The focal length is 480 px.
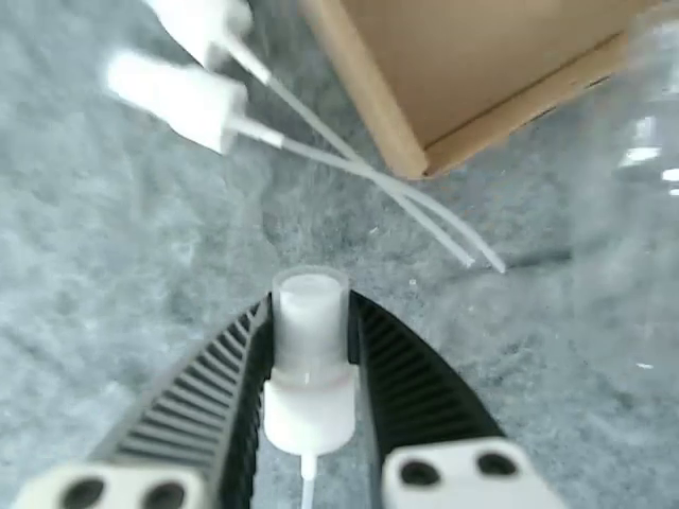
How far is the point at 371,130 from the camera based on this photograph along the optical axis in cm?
15.1

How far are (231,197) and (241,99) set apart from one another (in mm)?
34

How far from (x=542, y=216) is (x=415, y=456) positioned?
11.1 centimetres

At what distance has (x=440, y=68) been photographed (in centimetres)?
14.9

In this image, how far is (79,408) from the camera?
187 millimetres

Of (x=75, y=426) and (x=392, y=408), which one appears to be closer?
(x=392, y=408)

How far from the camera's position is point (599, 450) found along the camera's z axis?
0.184 meters

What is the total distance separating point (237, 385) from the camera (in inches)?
3.91

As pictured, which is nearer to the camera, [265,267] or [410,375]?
[410,375]

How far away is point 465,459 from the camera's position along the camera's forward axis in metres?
0.076

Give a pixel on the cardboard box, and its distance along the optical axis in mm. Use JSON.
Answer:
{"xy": [402, 148], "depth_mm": 122}

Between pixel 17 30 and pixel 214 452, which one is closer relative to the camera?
pixel 214 452

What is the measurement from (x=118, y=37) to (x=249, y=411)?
0.122 m

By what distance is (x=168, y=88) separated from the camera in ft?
0.455

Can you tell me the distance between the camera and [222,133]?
0.139m

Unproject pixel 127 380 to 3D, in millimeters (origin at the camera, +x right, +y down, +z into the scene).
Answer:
(-80, 46, 182)

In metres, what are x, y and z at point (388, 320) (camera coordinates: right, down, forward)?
(0.013, 0.016, 0.123)

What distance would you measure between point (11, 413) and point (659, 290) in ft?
0.810
